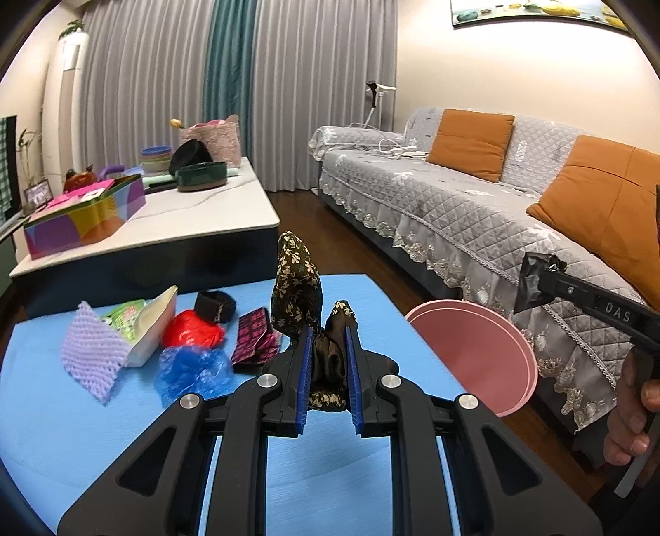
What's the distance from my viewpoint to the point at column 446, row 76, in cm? approximately 131 centimeters
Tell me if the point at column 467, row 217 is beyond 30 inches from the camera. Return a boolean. false
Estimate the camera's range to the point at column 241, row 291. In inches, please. approximately 14 inches
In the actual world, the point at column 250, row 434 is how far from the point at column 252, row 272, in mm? approximately 338 millimeters
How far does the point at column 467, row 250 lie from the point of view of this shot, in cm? approximately 62 centimeters
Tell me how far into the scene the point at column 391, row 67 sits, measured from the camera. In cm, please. approximately 180 centimeters
